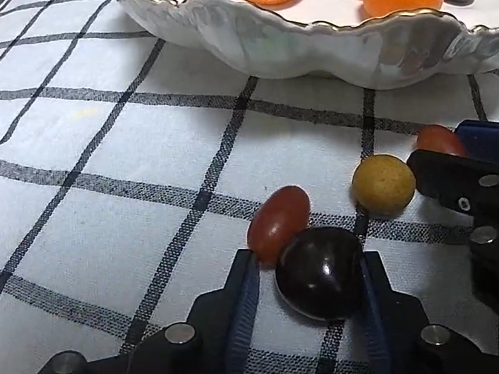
> in the photo, does the tan round fruit at pixel (383, 186) have to go down or up to get to the dark cherry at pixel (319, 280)?
down
> For horizontal centring in the photo, must the tan round fruit at pixel (383, 186) travel left or right?
left
> The dark cherry narrower than 1 centimeter? (yes/no)
no
> Robot gripper fingers open to 4 centimeters: is the tan round fruit at pixel (383, 186) narrow enough to fit between them? (yes/no)
yes
